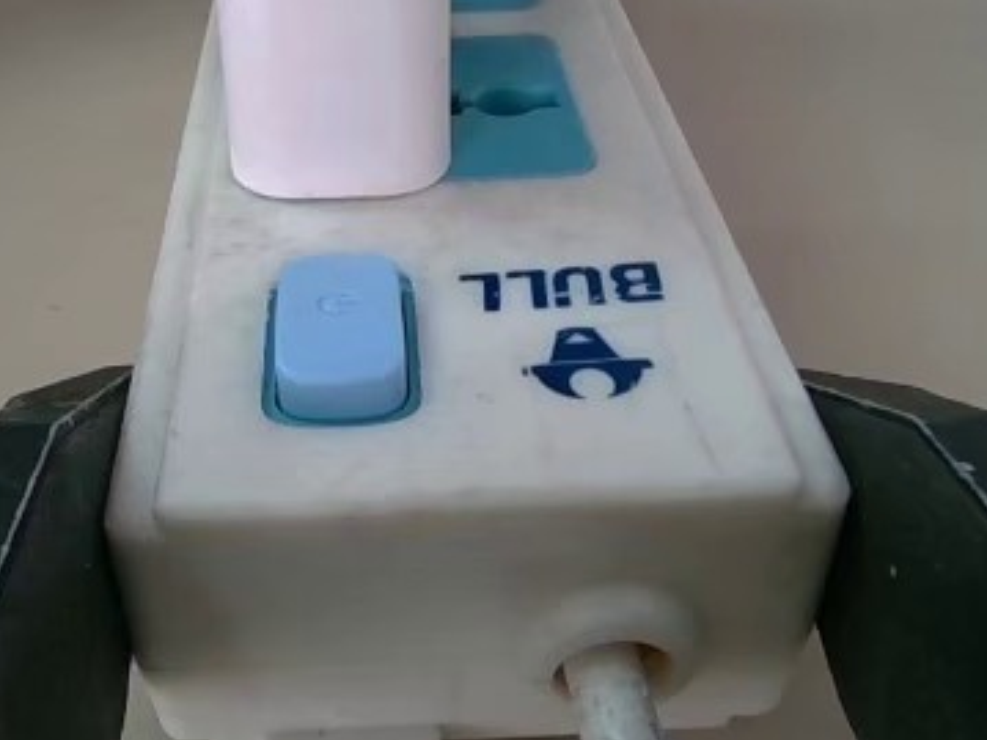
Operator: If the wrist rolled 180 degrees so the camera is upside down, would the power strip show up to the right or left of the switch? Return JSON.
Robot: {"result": "left"}
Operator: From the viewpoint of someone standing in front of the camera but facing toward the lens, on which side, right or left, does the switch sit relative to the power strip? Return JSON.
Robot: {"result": "right"}
